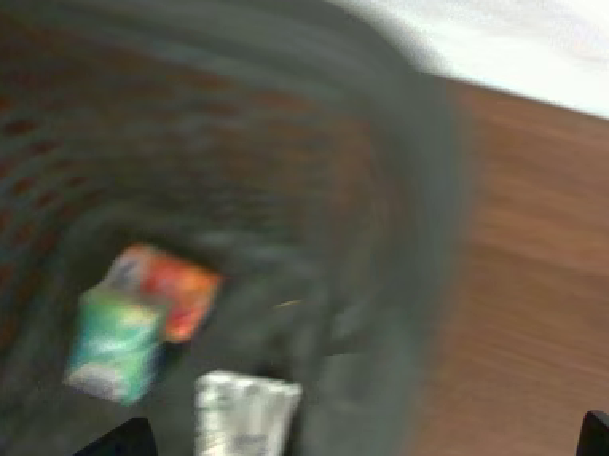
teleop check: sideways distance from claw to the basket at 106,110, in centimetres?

left: 14.2 cm

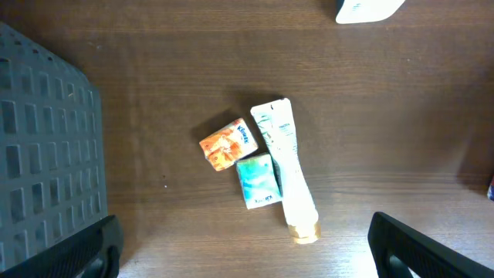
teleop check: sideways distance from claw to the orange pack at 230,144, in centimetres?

left: 2.6 cm

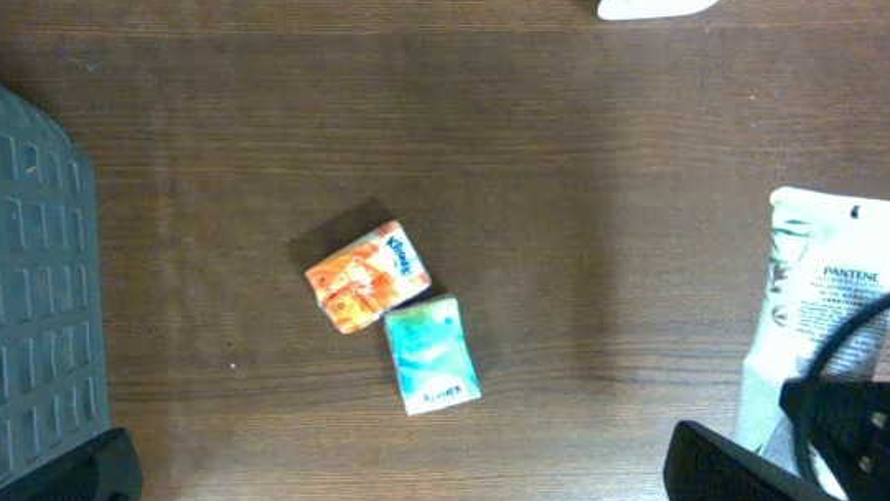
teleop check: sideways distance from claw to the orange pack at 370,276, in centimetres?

left: 2.6 cm

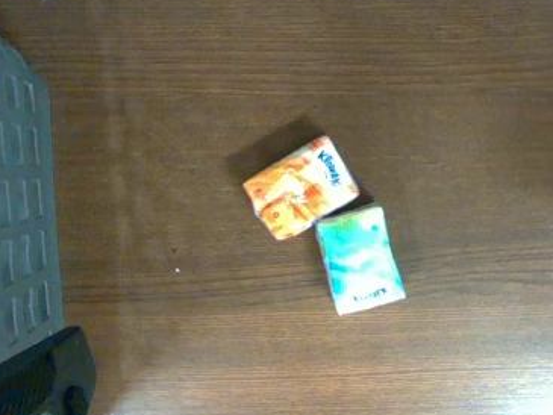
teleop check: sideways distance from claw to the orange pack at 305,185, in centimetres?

left: 2.6 cm

